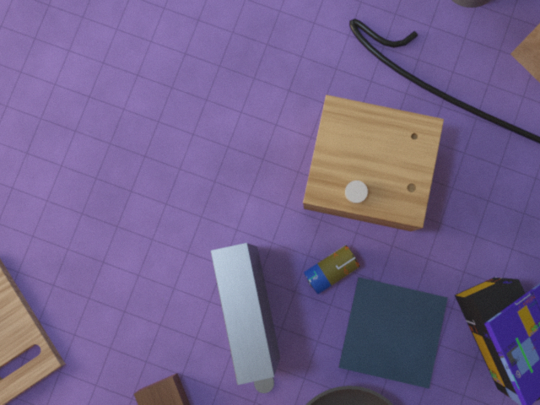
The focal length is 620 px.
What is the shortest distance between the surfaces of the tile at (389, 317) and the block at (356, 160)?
~5.5 cm

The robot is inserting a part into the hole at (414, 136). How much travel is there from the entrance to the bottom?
~0.7 cm

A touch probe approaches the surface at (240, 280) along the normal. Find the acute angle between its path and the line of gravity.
~0 degrees

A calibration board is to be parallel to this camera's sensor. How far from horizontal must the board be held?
~7 degrees

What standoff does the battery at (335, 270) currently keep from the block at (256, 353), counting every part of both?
~4.0 cm

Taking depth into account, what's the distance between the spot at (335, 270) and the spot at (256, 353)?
~12.4 cm

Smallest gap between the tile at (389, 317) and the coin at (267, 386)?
~6.5 cm

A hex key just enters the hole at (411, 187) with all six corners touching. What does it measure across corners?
~0.8 cm

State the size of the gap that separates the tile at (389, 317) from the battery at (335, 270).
~1.0 cm

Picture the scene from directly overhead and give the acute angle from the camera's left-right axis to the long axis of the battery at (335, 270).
~33 degrees

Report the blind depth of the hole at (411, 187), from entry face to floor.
~0.5 cm

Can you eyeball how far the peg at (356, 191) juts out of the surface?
~0.8 cm

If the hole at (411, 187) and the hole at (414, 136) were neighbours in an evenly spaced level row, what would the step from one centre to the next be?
~4.7 cm

